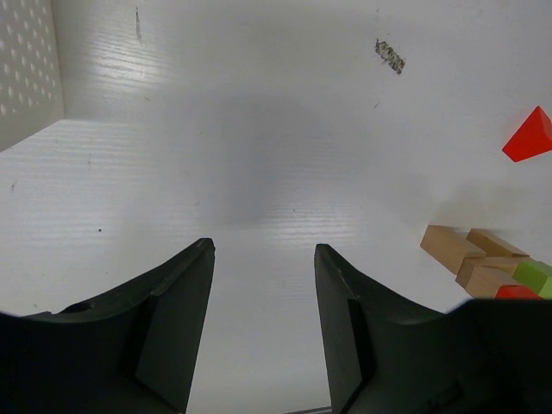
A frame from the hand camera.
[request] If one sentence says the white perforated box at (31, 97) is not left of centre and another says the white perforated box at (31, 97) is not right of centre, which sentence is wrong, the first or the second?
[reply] the first
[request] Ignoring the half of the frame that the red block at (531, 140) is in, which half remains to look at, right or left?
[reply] left
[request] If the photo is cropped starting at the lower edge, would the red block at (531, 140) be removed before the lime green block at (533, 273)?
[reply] no
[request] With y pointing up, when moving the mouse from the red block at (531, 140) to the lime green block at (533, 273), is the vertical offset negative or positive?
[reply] negative
